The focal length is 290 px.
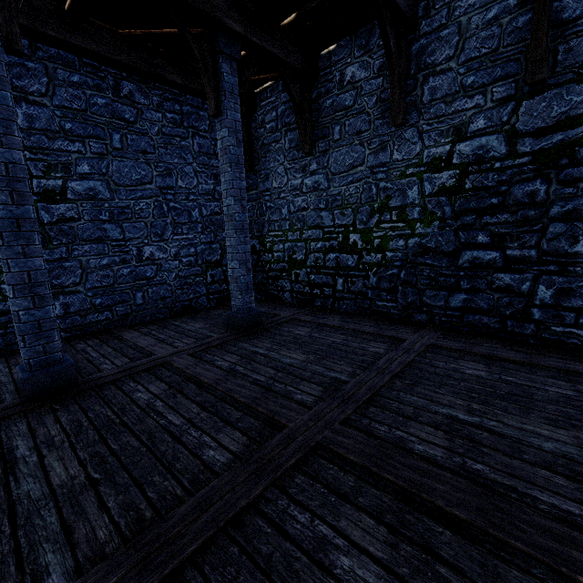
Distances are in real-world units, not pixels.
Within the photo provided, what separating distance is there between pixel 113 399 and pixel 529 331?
6020mm

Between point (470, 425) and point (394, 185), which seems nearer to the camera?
point (470, 425)

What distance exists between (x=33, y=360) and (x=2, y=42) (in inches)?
143

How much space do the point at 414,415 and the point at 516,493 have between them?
3.24 feet

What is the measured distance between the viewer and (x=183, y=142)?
7.59m

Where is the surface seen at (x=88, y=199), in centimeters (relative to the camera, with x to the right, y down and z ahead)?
(-430, -194, 618)

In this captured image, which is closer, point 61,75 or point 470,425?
point 470,425

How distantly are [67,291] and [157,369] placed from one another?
3292mm

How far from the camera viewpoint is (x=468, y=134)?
198 inches

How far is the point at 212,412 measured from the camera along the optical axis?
321cm

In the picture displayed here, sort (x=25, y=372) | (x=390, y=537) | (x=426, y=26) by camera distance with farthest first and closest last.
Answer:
1. (x=426, y=26)
2. (x=25, y=372)
3. (x=390, y=537)

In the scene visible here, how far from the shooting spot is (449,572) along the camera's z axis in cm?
157

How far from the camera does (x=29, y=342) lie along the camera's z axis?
355 centimetres

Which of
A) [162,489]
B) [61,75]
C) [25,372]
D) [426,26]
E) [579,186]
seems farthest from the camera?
[61,75]

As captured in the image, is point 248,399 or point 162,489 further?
point 248,399

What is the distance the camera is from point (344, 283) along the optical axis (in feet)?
23.6

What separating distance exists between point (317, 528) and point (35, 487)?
2.22m

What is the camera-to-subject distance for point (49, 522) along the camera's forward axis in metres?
1.99

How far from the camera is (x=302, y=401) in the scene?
3320 millimetres

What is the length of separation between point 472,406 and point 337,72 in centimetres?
699

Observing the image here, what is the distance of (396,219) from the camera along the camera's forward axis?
6.09 meters

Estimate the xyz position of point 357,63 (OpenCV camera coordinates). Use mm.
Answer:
(1385, -4786, 6113)

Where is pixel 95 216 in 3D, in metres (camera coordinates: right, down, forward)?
(-4.23, -1.62, 6.29)
